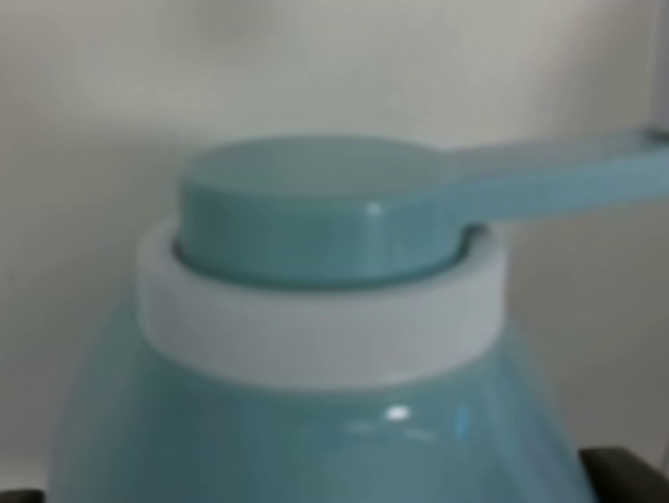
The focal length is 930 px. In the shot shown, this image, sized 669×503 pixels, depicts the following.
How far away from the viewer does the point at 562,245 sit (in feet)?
0.587

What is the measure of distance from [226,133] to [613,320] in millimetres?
82

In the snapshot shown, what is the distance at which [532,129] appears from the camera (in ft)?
0.568

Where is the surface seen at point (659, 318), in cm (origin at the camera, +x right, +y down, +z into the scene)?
(6.2, 1.3, 18.4)

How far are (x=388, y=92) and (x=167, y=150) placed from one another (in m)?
0.042

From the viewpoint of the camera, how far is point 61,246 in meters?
0.173

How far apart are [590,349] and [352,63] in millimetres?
72

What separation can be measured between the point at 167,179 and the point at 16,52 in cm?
3.4

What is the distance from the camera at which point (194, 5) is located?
16.3cm

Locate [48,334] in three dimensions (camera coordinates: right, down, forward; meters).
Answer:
(-0.055, 0.016, 0.177)

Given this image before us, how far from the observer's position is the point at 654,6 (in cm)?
16.9

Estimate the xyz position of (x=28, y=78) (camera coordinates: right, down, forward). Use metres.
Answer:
(-0.055, -0.031, 0.165)

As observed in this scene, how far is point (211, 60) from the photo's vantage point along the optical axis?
0.166m

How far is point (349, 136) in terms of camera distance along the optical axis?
6.61 inches

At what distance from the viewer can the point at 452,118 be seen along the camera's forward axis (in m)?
0.172

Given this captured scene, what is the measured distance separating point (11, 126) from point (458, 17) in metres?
0.082

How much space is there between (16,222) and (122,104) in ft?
0.099

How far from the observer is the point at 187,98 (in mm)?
167
